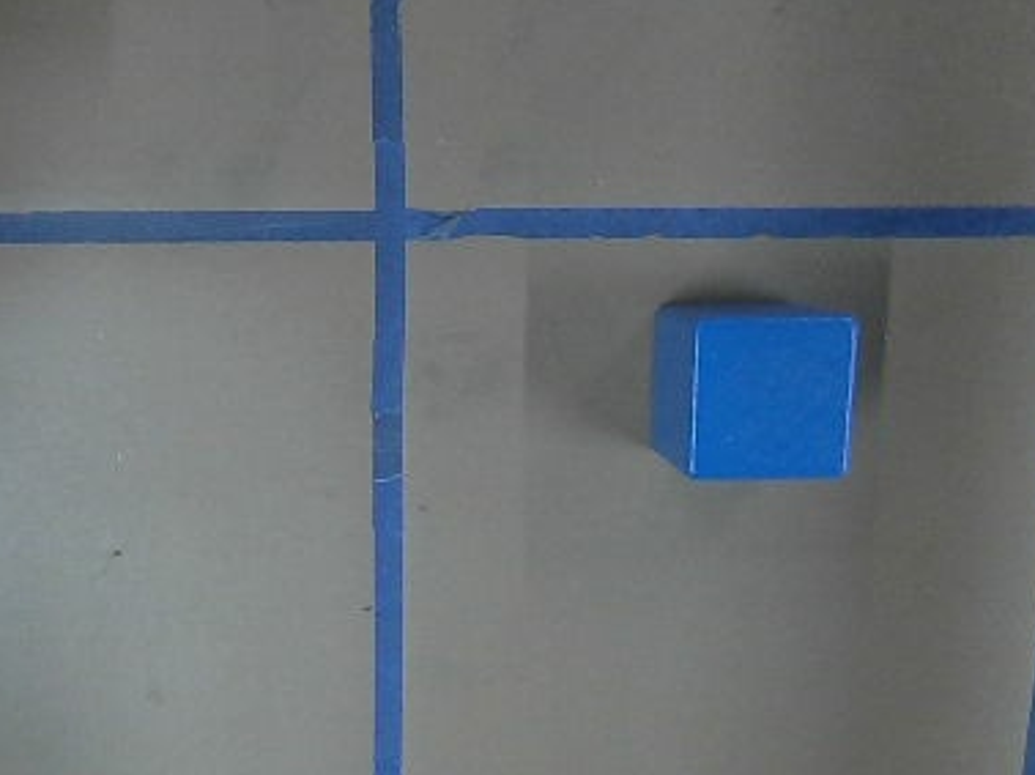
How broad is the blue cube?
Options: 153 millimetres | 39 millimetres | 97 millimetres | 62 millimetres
62 millimetres
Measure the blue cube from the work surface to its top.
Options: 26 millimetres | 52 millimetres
52 millimetres
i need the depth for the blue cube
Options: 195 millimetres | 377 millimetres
377 millimetres
